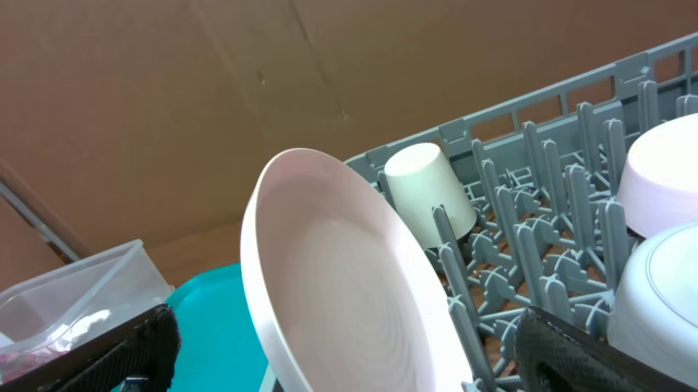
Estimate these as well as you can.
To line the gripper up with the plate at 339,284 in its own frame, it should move 0.2 in to the left and 2.5 in down.
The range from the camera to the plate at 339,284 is 8.2 in.
